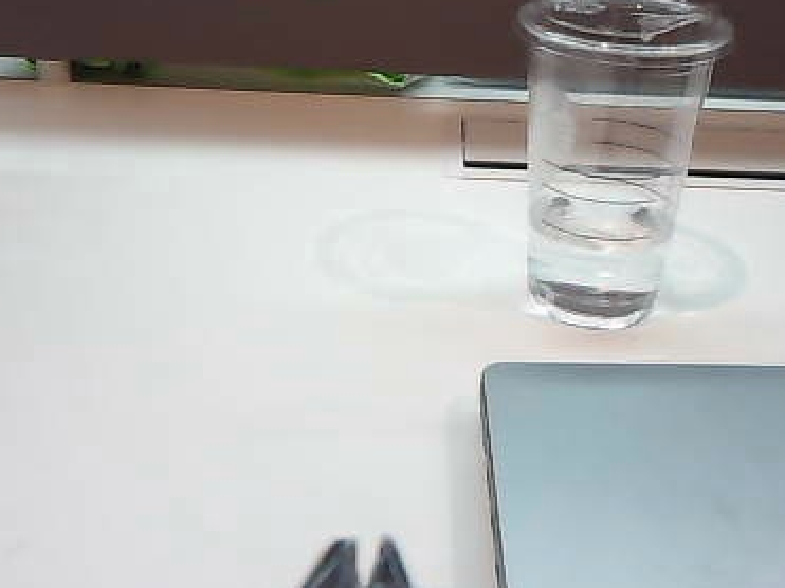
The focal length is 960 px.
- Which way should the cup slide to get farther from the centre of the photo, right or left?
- right
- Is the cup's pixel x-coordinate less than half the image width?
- no
